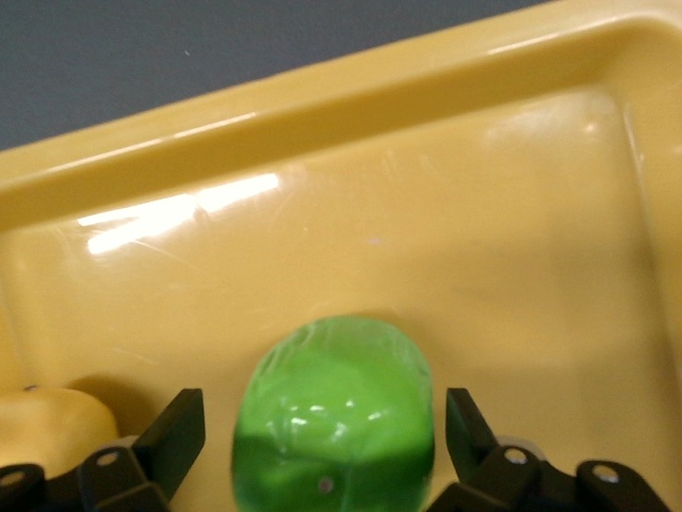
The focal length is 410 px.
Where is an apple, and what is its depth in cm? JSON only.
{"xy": [336, 410], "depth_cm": 11.9}
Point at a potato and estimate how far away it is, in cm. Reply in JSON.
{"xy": [48, 427], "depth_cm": 14.1}
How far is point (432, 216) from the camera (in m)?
0.170
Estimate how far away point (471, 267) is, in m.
0.170
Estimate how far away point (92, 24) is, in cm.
17.6
